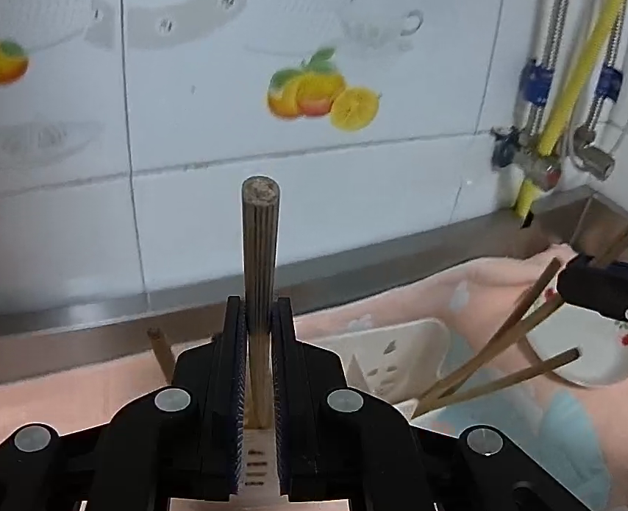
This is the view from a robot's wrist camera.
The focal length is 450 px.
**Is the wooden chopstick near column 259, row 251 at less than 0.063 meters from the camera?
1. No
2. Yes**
1.

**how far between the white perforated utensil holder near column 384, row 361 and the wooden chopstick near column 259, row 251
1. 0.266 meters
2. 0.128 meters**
1.

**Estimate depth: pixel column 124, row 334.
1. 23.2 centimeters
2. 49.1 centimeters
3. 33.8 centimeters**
3.

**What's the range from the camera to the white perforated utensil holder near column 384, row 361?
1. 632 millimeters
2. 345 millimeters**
2.

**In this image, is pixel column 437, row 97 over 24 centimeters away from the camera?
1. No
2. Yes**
2.

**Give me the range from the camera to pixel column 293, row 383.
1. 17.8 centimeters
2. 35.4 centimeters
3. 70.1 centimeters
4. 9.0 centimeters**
4.

